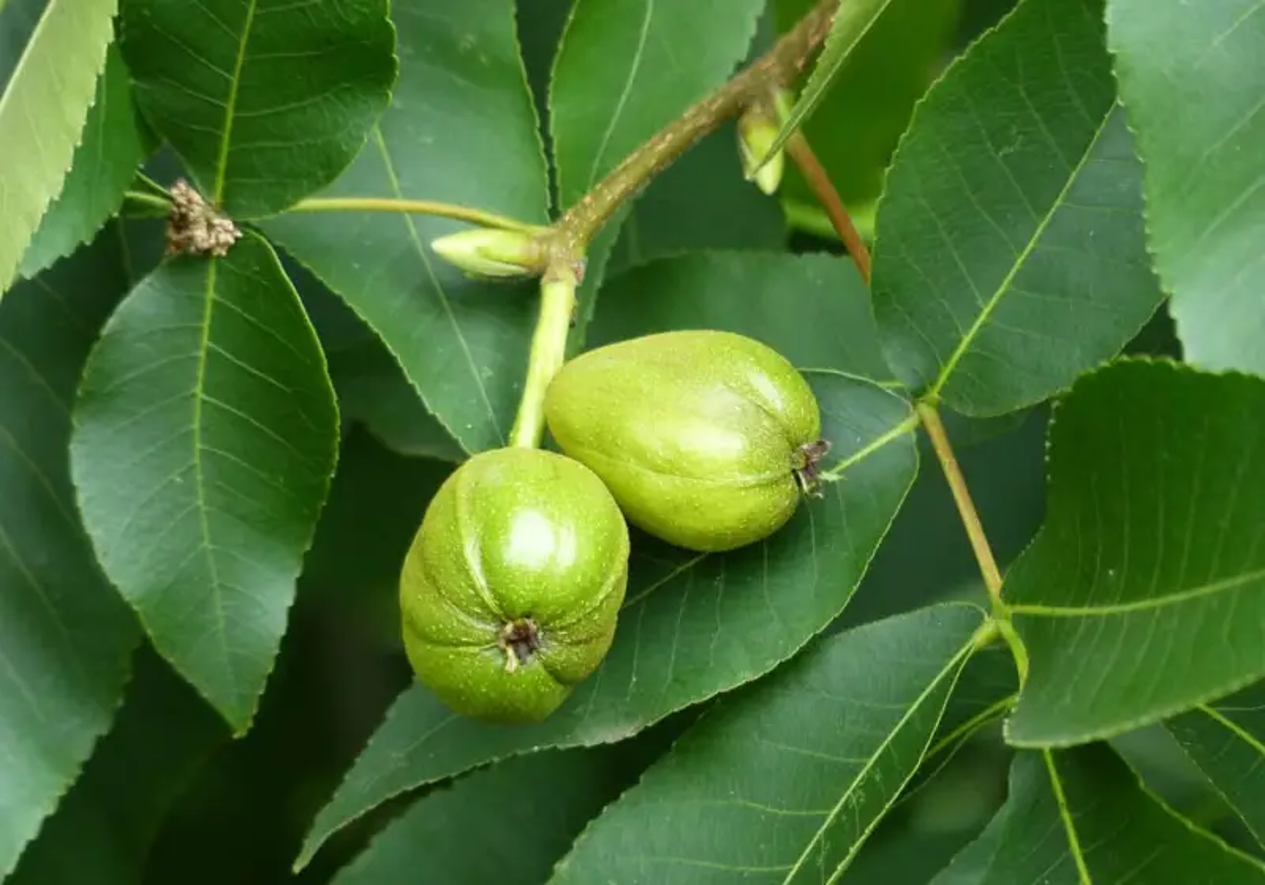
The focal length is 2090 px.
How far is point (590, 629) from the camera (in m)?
0.22
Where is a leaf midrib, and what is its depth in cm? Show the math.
Position in the image: (198, 474)
Opposite edges: (211, 259), (230, 683)
Apparent size = √((230 - 211)² + (683 - 259)²) = 424 px
Actual size ≈ 4.9 cm
Depth = focal length × actual size / apparent size = 2090 × 4.9 / 424 = 24.2 cm
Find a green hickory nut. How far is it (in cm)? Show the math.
Position in the image: (693, 435)
Opposite edges: (551, 387), (816, 476)
Apparent size = √((816 - 551)² + (476 - 387)²) = 280 px
Actual size ≈ 3.0 cm
Depth = focal length × actual size / apparent size = 2090 × 3.0 / 280 = 22.4 cm
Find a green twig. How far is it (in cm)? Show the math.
Position in the image: (413, 209)
Opposite edges: (296, 203), (543, 228)
Apparent size = √((543 - 296)² + (228 - 203)²) = 248 px
Actual size ≈ 2.9 cm
Depth = focal length × actual size / apparent size = 2090 × 2.9 / 248 = 24.4 cm
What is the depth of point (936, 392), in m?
0.24
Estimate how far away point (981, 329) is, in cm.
23.9
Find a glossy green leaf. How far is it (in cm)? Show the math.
Position in the image: (680, 620)
Opposite edges: (301, 862), (913, 468)
Apparent size = √((913 - 301)² + (862 - 468)²) = 728 px
Actual size ≈ 8.1 cm
Depth = focal length × actual size / apparent size = 2090 × 8.1 / 728 = 23.3 cm
